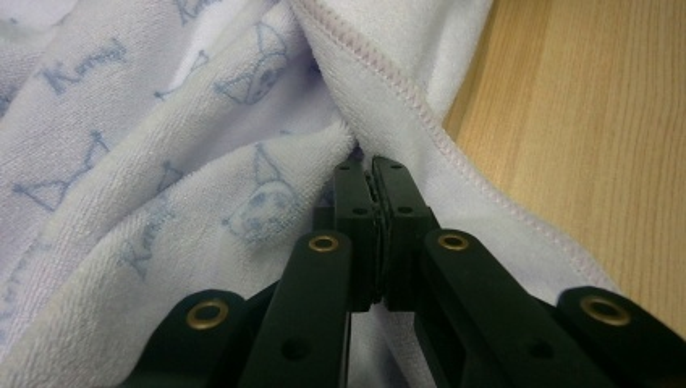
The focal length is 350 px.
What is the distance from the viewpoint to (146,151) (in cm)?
10.3

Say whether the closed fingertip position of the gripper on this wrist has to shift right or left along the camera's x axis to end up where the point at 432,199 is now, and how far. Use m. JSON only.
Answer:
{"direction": "right", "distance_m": 0.024}

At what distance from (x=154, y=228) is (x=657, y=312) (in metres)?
0.156

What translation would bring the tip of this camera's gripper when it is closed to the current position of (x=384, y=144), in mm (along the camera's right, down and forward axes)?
(8, -11, 4)

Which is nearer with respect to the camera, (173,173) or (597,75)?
(173,173)

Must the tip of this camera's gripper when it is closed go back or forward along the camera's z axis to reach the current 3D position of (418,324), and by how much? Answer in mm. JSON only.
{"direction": "back", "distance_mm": 26}

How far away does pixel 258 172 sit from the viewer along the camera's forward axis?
106mm

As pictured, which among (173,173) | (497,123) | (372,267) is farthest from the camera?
(497,123)

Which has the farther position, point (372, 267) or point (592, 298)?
point (372, 267)

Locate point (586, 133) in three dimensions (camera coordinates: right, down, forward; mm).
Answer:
(92, -23, 132)

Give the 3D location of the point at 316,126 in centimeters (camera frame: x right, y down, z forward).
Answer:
(-0.9, -2.3, 12.0)

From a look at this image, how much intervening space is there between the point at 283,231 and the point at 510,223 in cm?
6.7

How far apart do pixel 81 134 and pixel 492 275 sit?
0.135m

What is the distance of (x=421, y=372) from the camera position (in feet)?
0.298

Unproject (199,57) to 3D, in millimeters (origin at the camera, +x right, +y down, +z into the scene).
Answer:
(-57, -54, 138)

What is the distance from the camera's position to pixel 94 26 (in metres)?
0.131

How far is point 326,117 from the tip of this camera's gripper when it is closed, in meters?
0.028

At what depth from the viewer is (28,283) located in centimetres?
9.7

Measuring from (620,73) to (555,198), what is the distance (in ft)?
0.215

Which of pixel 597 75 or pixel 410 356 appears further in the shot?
pixel 597 75

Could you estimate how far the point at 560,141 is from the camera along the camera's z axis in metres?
0.131

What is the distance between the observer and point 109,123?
12.5 cm

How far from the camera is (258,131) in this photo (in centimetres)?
12.1

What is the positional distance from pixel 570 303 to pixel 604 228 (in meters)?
0.078

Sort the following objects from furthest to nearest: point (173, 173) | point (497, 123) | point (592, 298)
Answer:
1. point (497, 123)
2. point (173, 173)
3. point (592, 298)

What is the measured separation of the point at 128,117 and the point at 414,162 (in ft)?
0.342

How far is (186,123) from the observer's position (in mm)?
107
